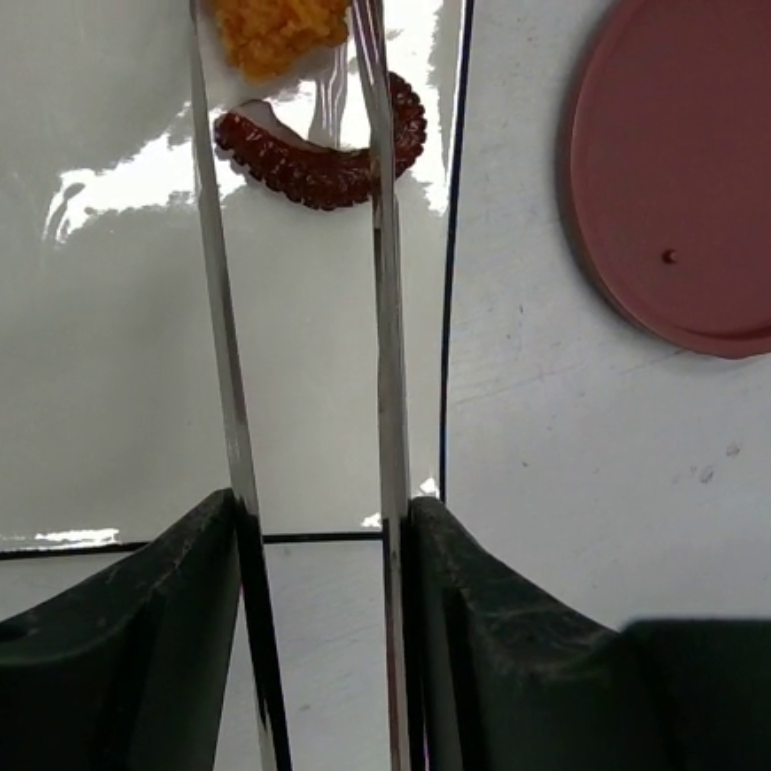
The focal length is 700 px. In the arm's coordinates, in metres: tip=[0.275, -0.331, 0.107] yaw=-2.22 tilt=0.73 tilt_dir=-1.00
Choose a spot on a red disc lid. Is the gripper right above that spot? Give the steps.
Red disc lid: at (748, 137)
Going straight down, the gripper lands at: (263, 431)
Gap right in the picture ≈ 0.178 m
Gap up in the picture ≈ 0.099 m
Picture right, in the arm's axes = (cos(yaw), sin(yaw)) = (cos(-2.22), sin(-2.22)) = (-0.605, -0.797)
Picture up, in the arm's axes = (-sin(yaw), cos(yaw)) = (0.797, -0.605)
Move = gap right · picture right + gap up · picture up = 0.178 · (-0.605, -0.797) + 0.099 · (0.797, -0.605) = (-0.029, -0.202) m
Target = tip + move = (0.275, -0.331) + (-0.029, -0.202) = (0.246, -0.533) m
Length of the move = √((-0.029)² + (-0.202)²) = 0.204 m
Lined up (within 0.02 m)? 0.204 ≥ 0.02, so no
